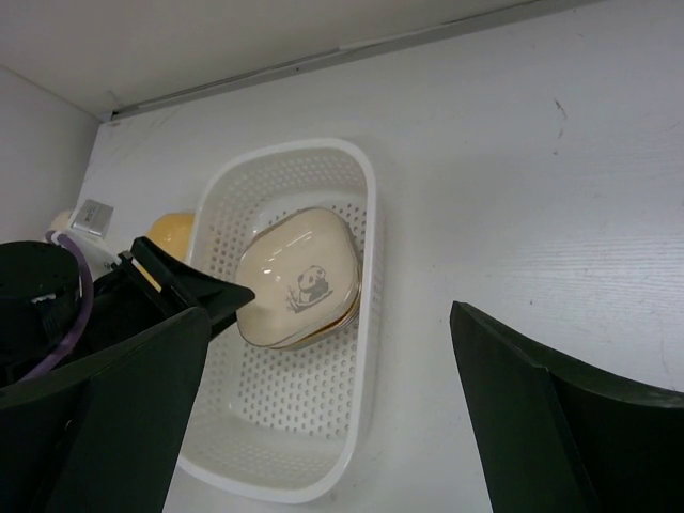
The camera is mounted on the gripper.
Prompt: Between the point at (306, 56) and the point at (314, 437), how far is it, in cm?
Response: ~52.3 cm

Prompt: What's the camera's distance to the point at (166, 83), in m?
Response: ~0.738 m

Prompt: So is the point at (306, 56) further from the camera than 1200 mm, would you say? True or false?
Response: False

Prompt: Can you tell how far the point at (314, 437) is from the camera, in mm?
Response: ~452 mm

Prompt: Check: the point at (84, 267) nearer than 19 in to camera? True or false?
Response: True

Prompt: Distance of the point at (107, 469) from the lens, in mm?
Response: ~86 mm

